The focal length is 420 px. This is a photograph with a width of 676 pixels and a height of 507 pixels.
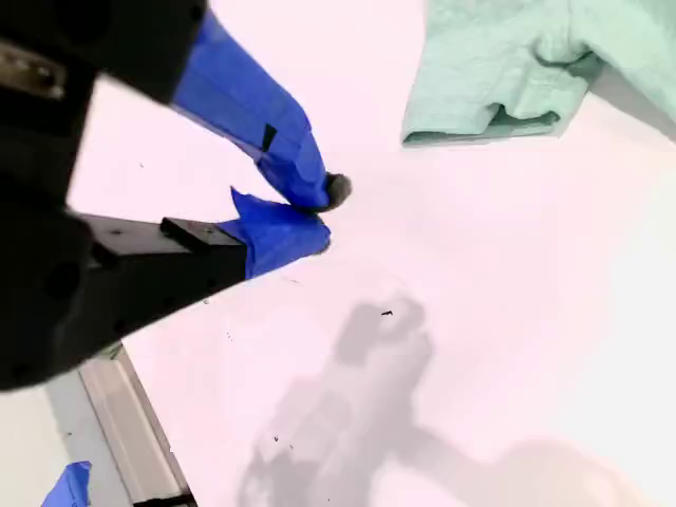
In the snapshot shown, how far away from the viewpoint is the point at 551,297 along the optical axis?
0.151m

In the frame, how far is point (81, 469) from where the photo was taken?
28.4 centimetres

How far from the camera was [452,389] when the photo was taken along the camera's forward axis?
0.539 feet

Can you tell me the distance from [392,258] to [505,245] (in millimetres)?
51

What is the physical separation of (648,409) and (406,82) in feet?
0.551

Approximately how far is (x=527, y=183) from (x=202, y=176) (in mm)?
189

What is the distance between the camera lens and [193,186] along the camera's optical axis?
265 mm

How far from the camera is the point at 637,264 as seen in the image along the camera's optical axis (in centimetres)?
13.8

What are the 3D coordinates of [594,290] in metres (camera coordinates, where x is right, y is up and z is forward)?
(0.088, -0.011, 0.144)

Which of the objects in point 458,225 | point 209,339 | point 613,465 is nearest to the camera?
point 613,465

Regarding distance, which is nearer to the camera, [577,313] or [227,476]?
[577,313]

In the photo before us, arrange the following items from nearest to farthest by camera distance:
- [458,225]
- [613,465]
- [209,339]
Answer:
[613,465]
[458,225]
[209,339]

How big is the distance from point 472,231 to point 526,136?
0.146ft

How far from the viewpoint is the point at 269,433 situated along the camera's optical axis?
0.212 m

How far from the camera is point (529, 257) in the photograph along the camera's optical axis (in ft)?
0.523

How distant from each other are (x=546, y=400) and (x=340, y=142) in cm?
15.5

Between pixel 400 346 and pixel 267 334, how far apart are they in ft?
0.261

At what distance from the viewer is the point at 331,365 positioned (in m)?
0.201

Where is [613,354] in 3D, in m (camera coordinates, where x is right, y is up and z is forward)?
(0.090, -0.032, 0.136)

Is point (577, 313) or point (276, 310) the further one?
point (276, 310)

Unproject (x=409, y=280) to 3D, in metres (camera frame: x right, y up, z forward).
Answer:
(0.030, -0.010, 0.187)

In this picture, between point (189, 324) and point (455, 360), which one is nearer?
point (455, 360)

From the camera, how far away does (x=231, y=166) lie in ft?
0.802
